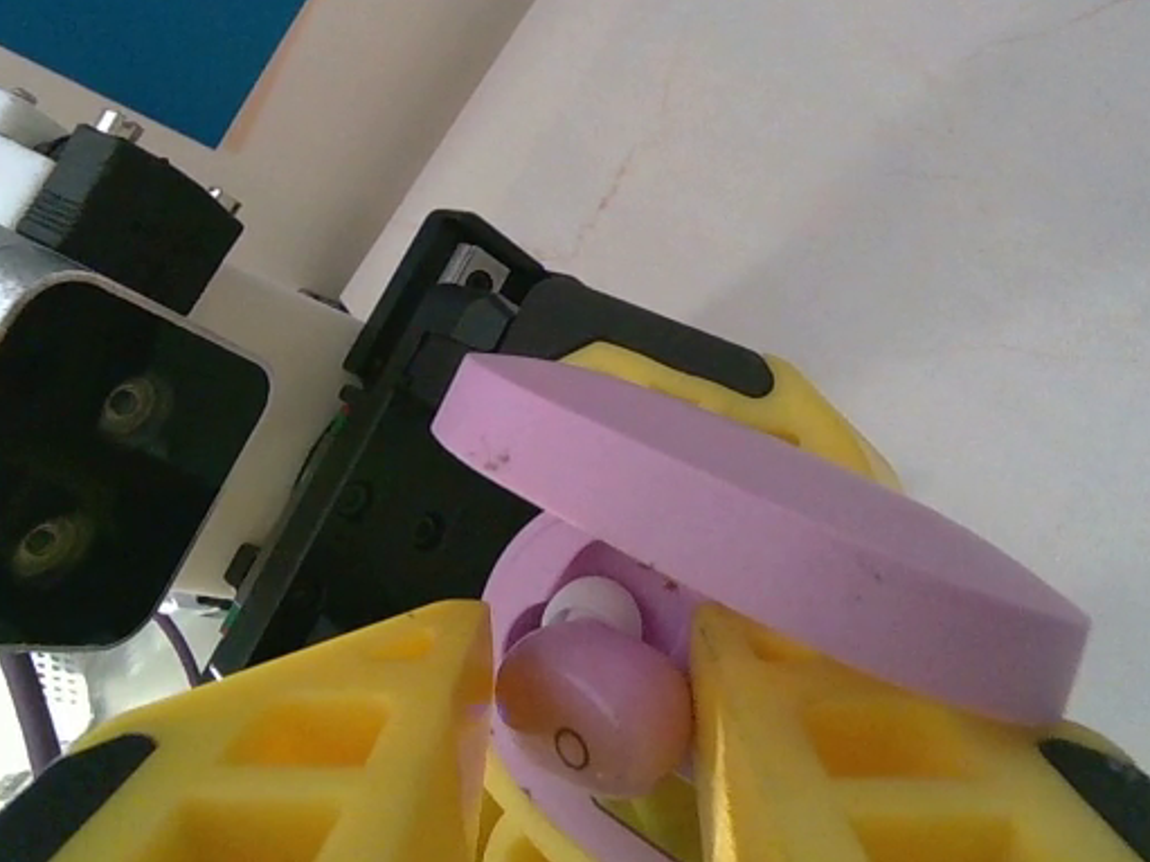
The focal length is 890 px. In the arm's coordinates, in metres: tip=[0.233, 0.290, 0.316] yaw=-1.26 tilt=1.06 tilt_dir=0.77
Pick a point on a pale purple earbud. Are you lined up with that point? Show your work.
Pale purple earbud: at (595, 703)
Spot straight below the gripper: (591, 642)
Error right in the image ≈ 0.006 m
Error up in the image ≈ -0.006 m
Image right, in the arm's axes = (cos(yaw), sin(yaw)) = (cos(-1.26), sin(-1.26)) = (0.306, -0.952)
Image up, in the arm's axes = (-sin(yaw), cos(yaw)) = (0.952, 0.306)
Move = error right * image right + error up * image up = 0.006 * (0.306, -0.952) + (-0.006) * (0.952, 0.306) = (-0.004, -0.008) m
Goal = tip + move = (0.233, 0.290) + (-0.004, -0.008) = (0.229, 0.282) m
Length of the move = sqrt((-0.004)^2 + (-0.008)^2) = 0.009 m
Lined up (within 0.02 m)? 0.009 < 0.02, so yes
